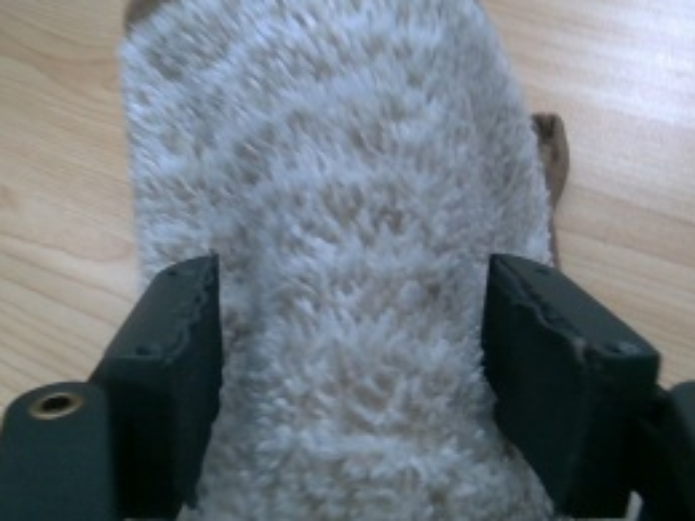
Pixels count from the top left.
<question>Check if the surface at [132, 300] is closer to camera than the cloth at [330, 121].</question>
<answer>No</answer>
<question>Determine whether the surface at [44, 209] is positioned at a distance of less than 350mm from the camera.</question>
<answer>Yes</answer>
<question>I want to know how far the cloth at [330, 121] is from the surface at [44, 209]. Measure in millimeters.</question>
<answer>119mm</answer>
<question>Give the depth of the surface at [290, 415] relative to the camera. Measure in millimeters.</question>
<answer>85mm</answer>
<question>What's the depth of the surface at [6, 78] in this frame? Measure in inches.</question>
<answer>8.0in</answer>
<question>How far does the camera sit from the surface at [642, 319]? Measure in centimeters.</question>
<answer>14.3cm</answer>
